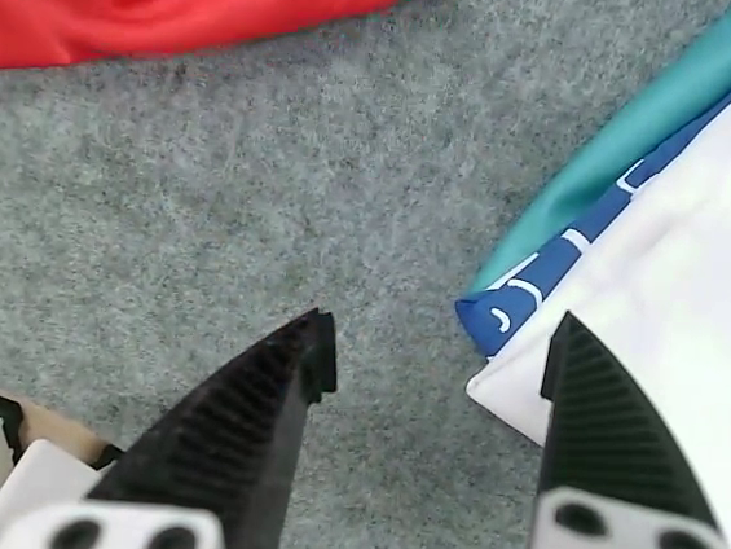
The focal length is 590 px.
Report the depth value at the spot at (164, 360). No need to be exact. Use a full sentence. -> The depth of the spot at (164, 360) is 24 cm.
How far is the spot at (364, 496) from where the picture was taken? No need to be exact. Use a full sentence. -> The spot at (364, 496) sits 27 cm from the camera.
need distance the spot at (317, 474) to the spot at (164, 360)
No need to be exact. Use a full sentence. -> distance from the spot at (317, 474) to the spot at (164, 360) is roughly 9 cm
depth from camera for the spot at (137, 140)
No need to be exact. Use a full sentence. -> The distance from the camera to the spot at (137, 140) is 20 cm.
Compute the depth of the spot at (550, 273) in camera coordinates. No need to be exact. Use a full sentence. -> The spot at (550, 273) appears at a camera distance of 21 cm.
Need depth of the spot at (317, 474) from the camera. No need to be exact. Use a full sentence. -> By my estimate, the spot at (317, 474) is 27 cm from the camera.
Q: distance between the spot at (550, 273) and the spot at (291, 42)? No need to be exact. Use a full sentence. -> Measured in 3D, the distance from the spot at (550, 273) to the spot at (291, 42) is 12 cm.
